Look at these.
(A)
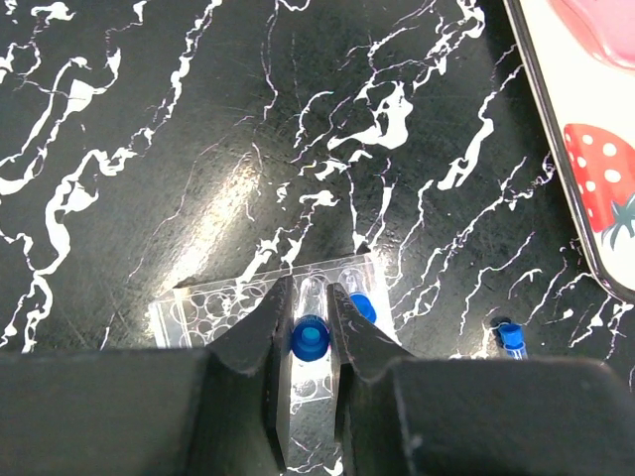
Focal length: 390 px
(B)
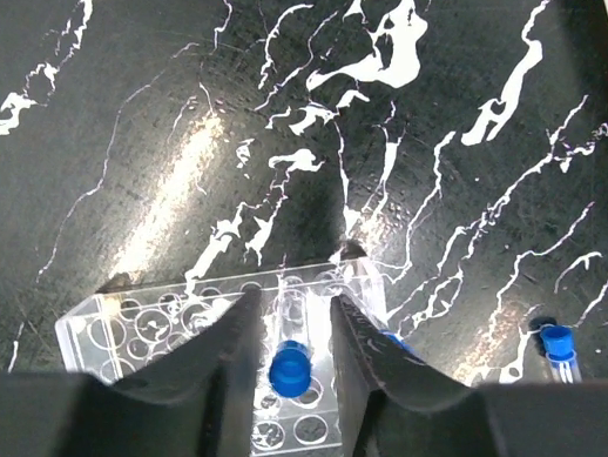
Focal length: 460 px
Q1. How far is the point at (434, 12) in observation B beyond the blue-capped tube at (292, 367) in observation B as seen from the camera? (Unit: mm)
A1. 73

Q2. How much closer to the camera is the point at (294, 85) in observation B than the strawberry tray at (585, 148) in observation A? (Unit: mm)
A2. 38

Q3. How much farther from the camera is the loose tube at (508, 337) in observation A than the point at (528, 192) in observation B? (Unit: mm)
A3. 35

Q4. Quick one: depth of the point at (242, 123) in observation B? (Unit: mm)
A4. 201

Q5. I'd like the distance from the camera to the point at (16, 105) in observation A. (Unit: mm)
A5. 229

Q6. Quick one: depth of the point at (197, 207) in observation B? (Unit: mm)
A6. 207

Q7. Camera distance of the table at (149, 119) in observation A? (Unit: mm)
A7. 232

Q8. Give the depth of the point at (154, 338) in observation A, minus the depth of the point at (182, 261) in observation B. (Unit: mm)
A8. 38

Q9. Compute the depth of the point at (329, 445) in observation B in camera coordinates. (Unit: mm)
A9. 232

